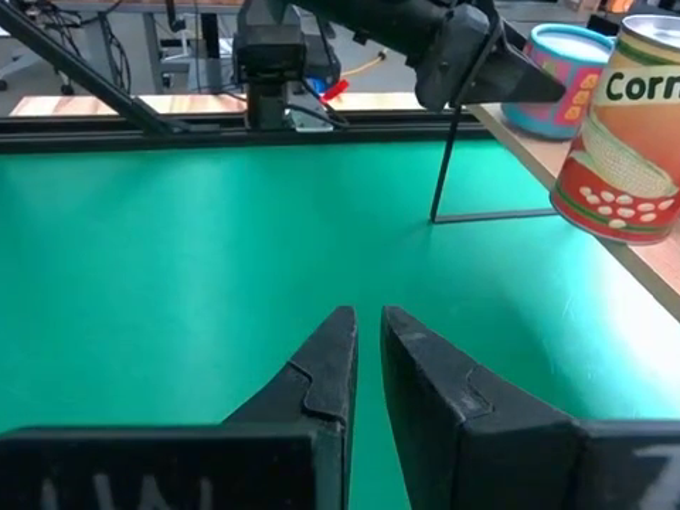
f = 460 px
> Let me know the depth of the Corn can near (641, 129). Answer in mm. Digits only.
215
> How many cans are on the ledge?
There are two cans on the ledge.
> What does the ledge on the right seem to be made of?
Wood
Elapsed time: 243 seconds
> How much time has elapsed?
243 seconds
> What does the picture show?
A robot's black gripper jaws point over a green work surface, with two cans on a wooden ledge at the right and another black robot arm at the back.
